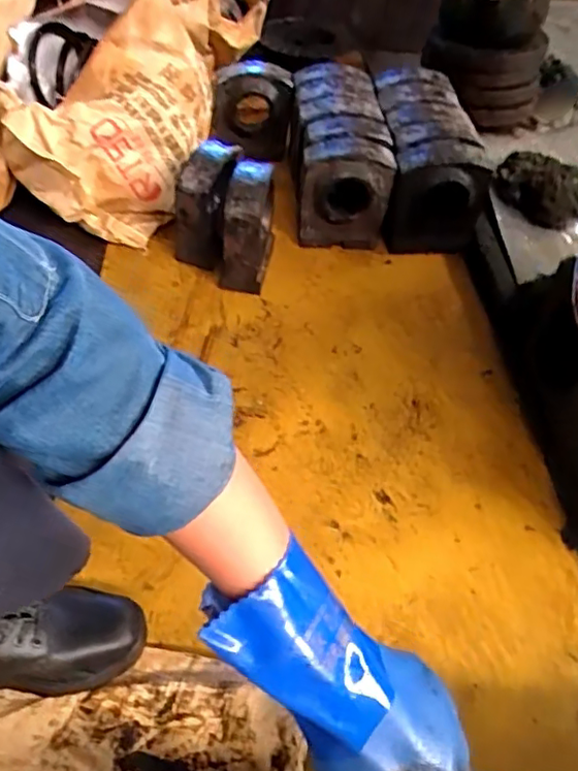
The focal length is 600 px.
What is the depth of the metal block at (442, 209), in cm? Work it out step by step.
Opposite edges: (387, 209), (481, 209)
Actual size ≈ 16.6 cm
Apparent size = 481 - 387 = 94 px
Depth = focal length * actual size / apparent size = 600 * 16.6 / 94 = 106.0 cm
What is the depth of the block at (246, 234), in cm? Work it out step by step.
Opposite edges: (251, 159), (243, 293)
Actual size ≈ 22.5 cm
Apparent size = sqrt((251 - 243)^2 + (293 - 159)^2) = 134 px
Depth = focal length * actual size / apparent size = 600 * 22.5 / 134 = 100.7 cm
